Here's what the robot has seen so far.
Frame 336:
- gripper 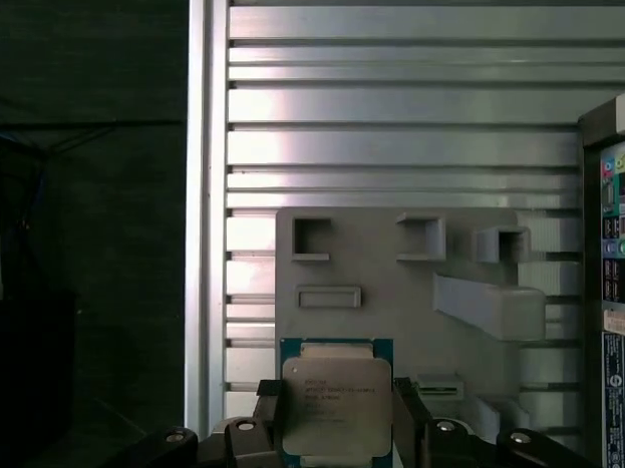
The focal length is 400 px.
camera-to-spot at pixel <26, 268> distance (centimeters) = 119.6
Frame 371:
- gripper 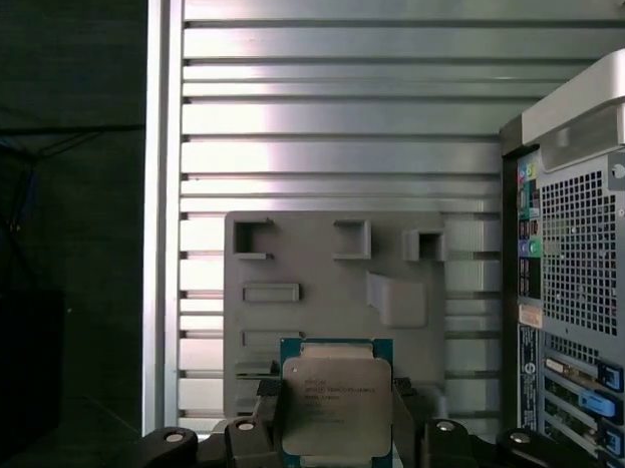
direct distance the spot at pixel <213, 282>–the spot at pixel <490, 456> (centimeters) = 33.1
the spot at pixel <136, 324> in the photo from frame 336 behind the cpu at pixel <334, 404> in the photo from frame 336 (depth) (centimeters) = 105.0
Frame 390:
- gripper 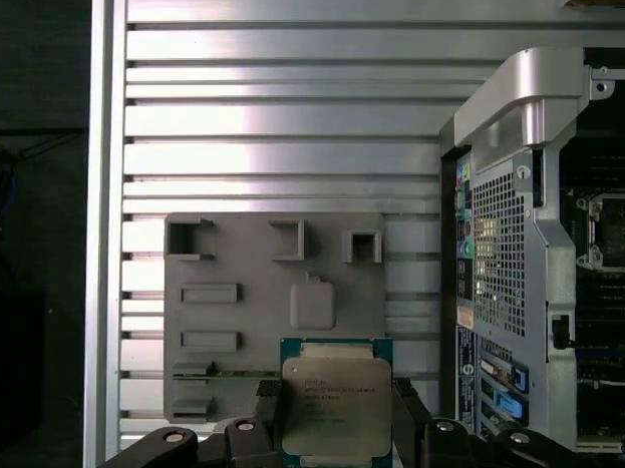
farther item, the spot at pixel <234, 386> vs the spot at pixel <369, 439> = spot at pixel <234, 386>
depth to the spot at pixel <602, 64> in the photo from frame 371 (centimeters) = 24.9
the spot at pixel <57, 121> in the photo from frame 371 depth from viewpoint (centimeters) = 129.1
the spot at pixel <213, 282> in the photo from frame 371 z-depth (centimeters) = 40.1
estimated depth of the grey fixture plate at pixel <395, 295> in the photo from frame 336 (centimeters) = 35.5
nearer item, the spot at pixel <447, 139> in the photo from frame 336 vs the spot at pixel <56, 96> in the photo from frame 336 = spot at pixel <447, 139> in the photo from frame 336
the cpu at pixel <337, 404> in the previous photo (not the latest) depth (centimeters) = 15.2
